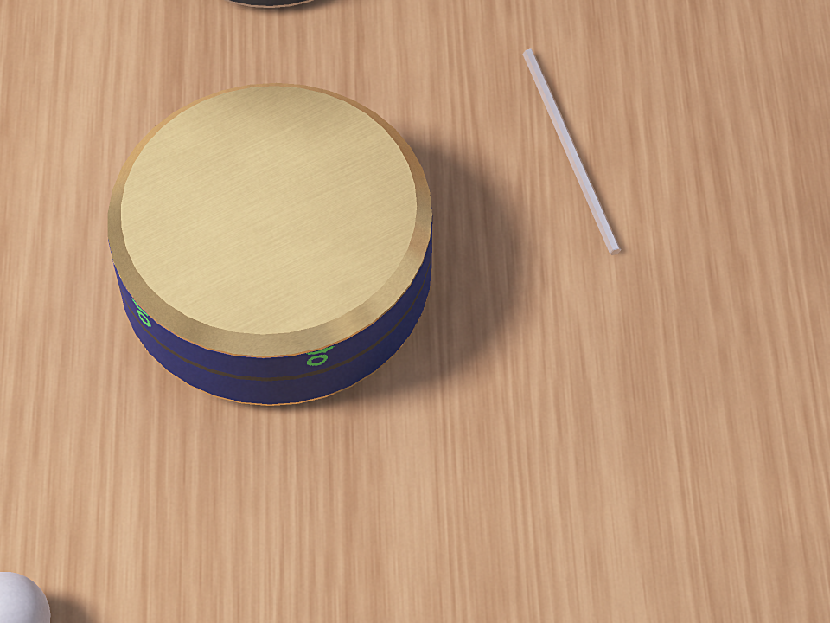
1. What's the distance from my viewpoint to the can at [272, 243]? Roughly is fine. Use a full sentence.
The camera sees the can at [272, 243] at a depth of 52 centimetres.
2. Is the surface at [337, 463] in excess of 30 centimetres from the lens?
Yes
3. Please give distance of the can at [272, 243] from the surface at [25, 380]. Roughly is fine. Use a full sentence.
distance from the can at [272, 243] to the surface at [25, 380] is roughly 8 centimetres
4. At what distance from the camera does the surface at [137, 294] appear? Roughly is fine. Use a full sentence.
The z-distance from the camera to the surface at [137, 294] is 51 centimetres.
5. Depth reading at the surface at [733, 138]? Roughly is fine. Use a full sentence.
The estimated depth of the surface at [733, 138] from the camera is 58 centimetres.
